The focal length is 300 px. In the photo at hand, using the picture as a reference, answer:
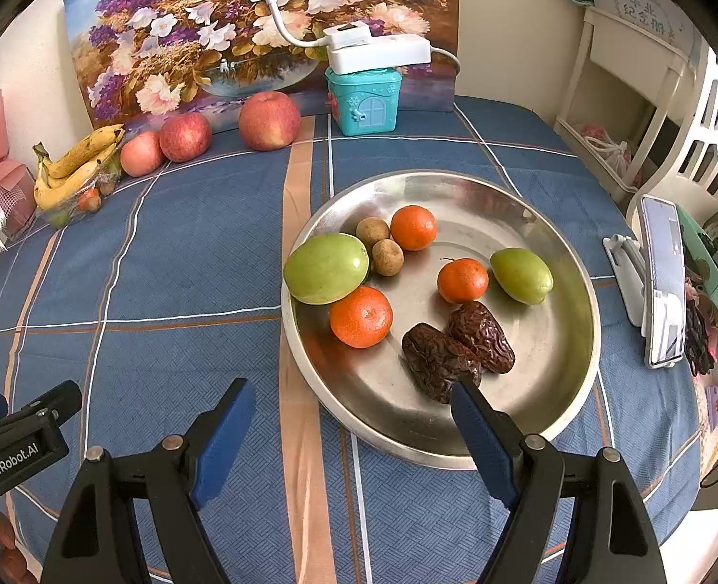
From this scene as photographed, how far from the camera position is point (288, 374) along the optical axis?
184 mm

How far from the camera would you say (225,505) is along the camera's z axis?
0.14 meters

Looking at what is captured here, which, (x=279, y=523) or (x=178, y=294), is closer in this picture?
(x=279, y=523)

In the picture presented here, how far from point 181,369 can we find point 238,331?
0.05 metres

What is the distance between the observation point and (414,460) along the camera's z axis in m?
0.13

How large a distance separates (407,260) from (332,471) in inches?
6.34

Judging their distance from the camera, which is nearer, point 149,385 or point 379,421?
point 379,421

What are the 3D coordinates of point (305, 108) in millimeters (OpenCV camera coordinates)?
(-74, -260, 356)

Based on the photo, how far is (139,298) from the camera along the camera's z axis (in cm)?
21.6

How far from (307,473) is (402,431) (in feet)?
0.21

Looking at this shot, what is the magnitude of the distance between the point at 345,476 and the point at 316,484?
0.02 metres

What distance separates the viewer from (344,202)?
0.734ft

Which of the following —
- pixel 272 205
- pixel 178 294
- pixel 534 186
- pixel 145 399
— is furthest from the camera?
pixel 534 186

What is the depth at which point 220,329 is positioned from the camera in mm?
201

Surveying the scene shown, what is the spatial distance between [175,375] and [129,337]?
69 millimetres

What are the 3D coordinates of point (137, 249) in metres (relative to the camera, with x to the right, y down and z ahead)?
(-0.232, -0.048, 0.245)

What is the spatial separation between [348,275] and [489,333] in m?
0.09

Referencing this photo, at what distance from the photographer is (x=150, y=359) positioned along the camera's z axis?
18.8cm

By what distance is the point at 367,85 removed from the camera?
0.27 meters

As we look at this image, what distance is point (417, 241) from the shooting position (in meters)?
0.21

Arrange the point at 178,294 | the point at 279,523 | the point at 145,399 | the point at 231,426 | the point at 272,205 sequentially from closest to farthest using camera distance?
the point at 231,426, the point at 279,523, the point at 145,399, the point at 178,294, the point at 272,205

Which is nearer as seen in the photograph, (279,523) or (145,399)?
(279,523)

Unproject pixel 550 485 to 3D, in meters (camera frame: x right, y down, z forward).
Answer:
(0.047, 0.046, 0.049)
